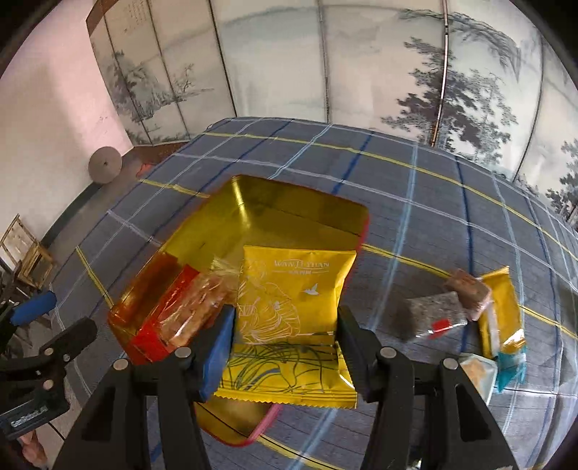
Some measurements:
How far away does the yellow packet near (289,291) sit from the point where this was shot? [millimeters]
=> 113 mm
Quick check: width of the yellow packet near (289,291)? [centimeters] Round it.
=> 5 cm
